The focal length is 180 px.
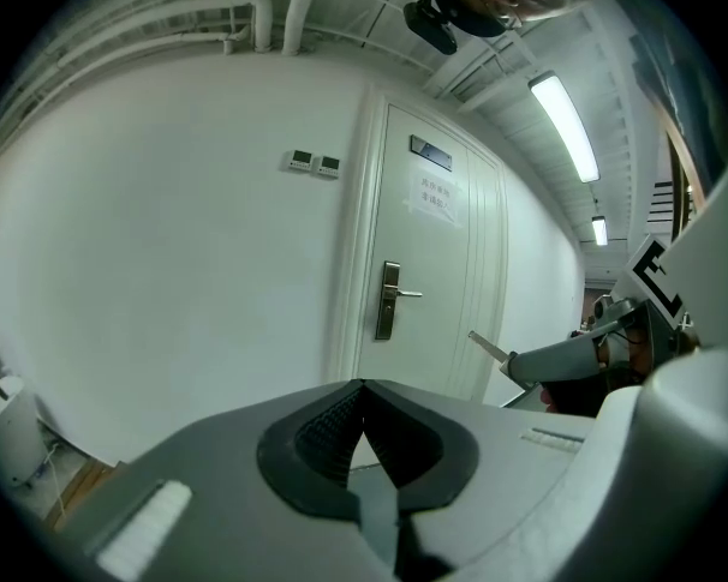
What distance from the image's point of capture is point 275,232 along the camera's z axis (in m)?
0.564

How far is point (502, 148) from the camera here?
1.071 metres

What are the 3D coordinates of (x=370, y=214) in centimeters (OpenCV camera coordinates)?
(2.6, -30.3, 68.3)

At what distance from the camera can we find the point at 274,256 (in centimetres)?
56.9

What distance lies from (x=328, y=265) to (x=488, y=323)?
103.9cm

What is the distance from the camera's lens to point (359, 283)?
681 millimetres

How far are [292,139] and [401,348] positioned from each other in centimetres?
97.9

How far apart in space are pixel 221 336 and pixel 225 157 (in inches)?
25.07

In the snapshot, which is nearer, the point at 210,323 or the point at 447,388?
the point at 210,323

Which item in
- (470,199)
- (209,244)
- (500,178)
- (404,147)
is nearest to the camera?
(209,244)

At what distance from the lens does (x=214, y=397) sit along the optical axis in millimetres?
495

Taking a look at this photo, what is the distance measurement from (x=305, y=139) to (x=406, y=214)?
516 millimetres

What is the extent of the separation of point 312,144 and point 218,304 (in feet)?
2.232

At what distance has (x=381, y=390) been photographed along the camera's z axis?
0.294ft

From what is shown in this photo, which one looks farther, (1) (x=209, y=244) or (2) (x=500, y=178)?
(2) (x=500, y=178)

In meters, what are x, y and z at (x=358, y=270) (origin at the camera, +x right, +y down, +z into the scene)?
(-0.020, -0.077, 0.674)

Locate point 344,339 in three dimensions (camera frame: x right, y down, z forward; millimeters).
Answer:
(-74, 180, 663)

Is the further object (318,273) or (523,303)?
(523,303)

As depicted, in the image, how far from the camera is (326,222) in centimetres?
62.7

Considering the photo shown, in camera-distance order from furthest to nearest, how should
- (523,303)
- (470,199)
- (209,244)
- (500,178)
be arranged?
(523,303), (500,178), (470,199), (209,244)

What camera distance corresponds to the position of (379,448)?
3.26 inches

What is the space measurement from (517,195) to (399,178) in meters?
1.205

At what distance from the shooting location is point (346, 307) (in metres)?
0.659
